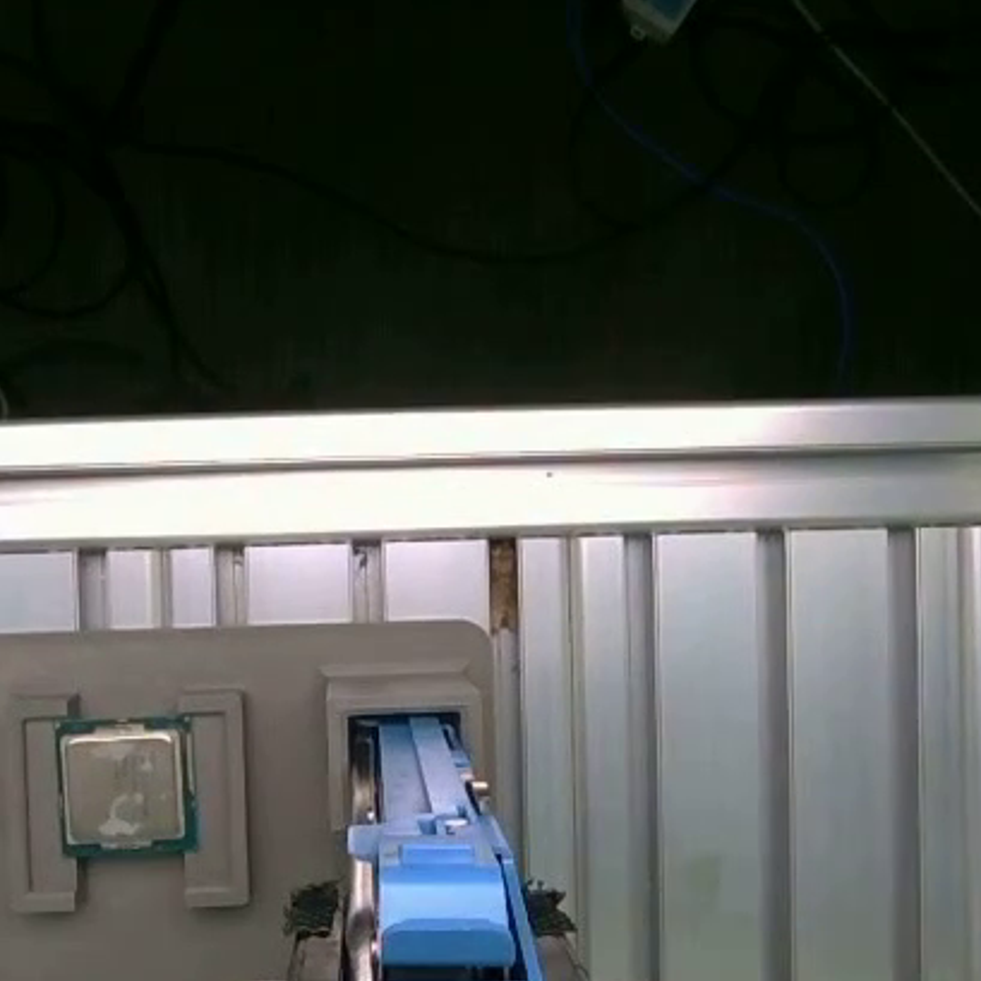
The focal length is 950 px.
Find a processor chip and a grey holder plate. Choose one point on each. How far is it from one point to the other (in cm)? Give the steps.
Processor chip: pixel (125, 785), depth ≈ 25.6 cm
Grey holder plate: pixel (257, 667), depth ≈ 26.8 cm
Difference across the image ≈ 4.6 cm
Depth difference = 26.8 - 25.6 = 1.2 cm
Total distance = √(difference across the image² + depth difference²) = √(4.6² + 1.2²) = 4.8 cm
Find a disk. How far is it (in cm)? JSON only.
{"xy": [440, 927], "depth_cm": 12.4}
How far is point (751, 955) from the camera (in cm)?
28.2
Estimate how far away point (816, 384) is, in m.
1.118
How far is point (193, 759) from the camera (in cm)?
25.8
